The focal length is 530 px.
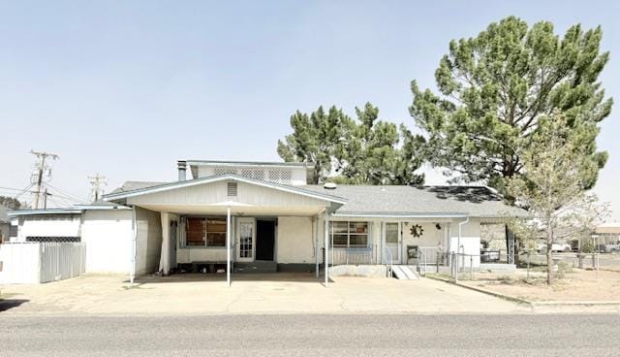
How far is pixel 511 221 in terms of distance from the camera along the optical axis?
19703 mm

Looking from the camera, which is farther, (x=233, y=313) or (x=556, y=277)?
(x=556, y=277)

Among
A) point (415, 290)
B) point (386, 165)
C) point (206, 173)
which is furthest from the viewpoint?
point (386, 165)

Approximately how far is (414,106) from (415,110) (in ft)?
0.80

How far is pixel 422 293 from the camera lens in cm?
1655

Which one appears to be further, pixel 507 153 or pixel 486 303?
pixel 507 153

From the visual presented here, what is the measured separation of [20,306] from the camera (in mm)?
13031

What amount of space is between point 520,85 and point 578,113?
9.89ft

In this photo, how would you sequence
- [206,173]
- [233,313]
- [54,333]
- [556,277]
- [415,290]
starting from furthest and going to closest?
[206,173] → [556,277] → [415,290] → [233,313] → [54,333]

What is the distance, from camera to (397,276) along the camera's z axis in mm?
22188

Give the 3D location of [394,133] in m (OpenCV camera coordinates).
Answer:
(6.18, -3.29, 38.59)

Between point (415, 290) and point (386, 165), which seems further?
point (386, 165)

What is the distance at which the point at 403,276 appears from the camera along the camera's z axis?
21.9 meters

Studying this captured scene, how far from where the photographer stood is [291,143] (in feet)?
143

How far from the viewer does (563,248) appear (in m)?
56.8

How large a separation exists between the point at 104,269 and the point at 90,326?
12.6 m

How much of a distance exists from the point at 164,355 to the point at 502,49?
24.9m

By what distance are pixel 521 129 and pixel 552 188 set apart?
9805 millimetres

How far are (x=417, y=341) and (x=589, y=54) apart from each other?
23350 mm

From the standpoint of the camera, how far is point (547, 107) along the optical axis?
88.7ft

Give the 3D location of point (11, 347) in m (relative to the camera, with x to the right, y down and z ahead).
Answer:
(-4.65, 2.63, 8.23)

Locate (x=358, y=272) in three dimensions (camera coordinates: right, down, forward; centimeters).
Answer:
(214, 410, 2319)

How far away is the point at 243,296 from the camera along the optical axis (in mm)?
15273
